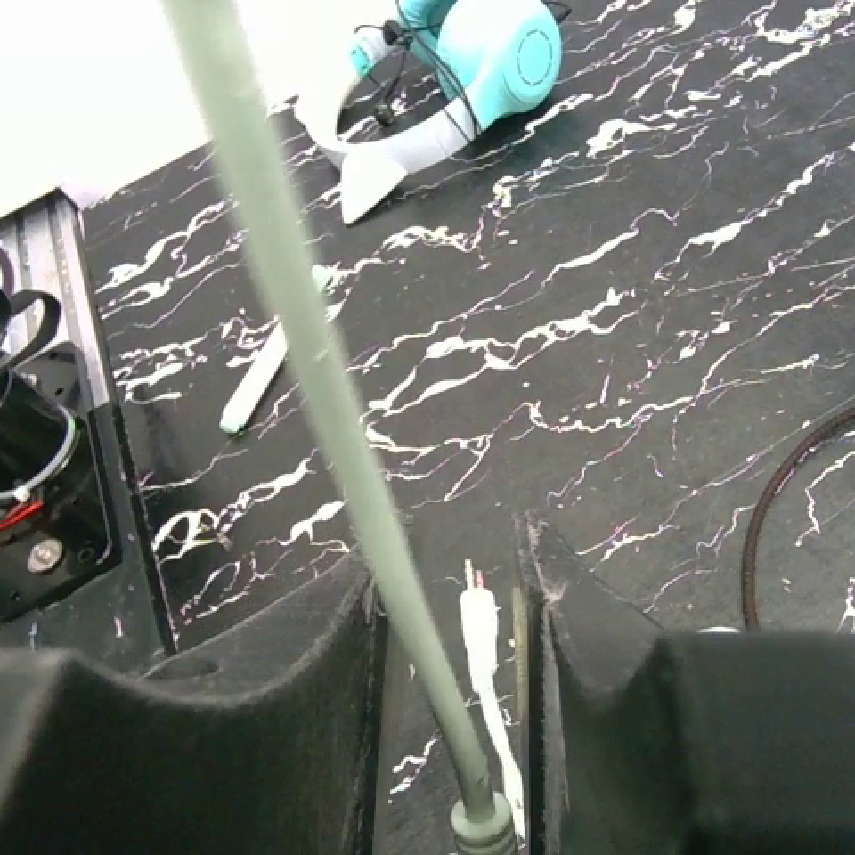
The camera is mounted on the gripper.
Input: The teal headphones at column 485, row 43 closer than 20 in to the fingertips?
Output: yep
